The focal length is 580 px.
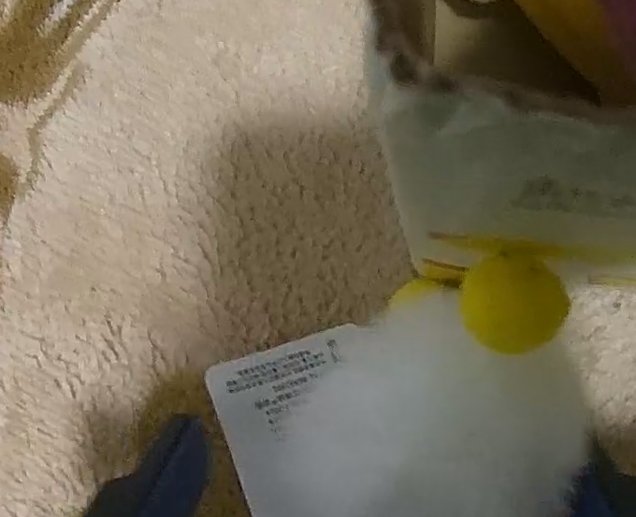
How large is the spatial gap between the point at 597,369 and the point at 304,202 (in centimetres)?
8.5

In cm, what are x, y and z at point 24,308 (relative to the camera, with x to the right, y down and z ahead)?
(-8.8, 1.4, 15.7)

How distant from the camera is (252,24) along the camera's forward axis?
16.0 centimetres

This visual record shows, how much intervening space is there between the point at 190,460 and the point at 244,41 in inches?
4.58

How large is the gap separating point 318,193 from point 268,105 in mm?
30

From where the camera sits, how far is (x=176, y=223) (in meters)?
0.152

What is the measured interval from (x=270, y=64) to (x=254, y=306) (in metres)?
0.068

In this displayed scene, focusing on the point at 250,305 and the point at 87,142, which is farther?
the point at 87,142

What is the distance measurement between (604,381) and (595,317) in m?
0.016

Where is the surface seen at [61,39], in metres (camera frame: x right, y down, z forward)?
(-0.092, -0.077, 0.179)

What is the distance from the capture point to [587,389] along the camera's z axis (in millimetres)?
126

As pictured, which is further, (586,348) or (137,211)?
(137,211)

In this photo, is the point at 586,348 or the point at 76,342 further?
the point at 76,342

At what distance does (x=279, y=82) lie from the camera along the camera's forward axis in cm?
15.5

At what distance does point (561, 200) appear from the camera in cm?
4.7

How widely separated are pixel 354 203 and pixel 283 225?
19 mm

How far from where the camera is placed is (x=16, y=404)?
15.0 cm

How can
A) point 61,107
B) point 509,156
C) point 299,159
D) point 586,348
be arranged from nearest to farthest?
point 509,156, point 586,348, point 299,159, point 61,107

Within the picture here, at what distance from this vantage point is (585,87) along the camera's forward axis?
13.1 cm

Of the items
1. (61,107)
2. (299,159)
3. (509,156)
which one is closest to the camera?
(509,156)

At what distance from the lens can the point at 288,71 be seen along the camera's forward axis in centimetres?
15.5

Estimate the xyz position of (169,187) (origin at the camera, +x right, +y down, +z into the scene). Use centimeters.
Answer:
(-4.1, -2.0, 15.5)

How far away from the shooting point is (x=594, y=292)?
5.14 inches
